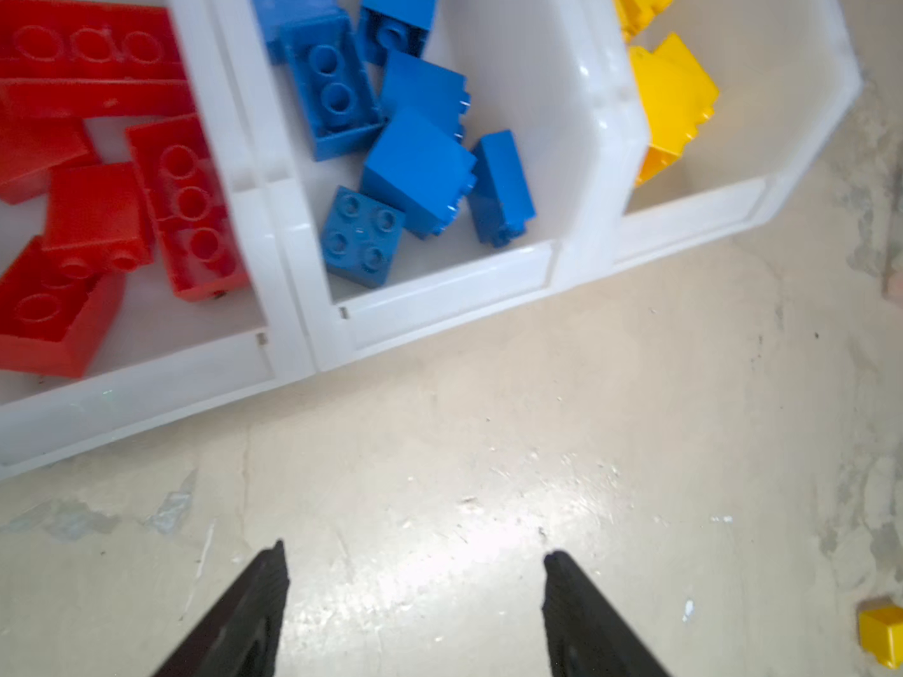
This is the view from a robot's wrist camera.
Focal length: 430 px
Reading the scene right to left like a line of text, which comes first, the blue brick at pixel column 397, row 13 or the yellow lego at pixel column 893, row 633? The yellow lego.
Which way, left or right, would the yellow lego at pixel column 893, row 633 travel in the picture if someone kicked it straight away from the blue brick at pixel column 397, row 13? Right.
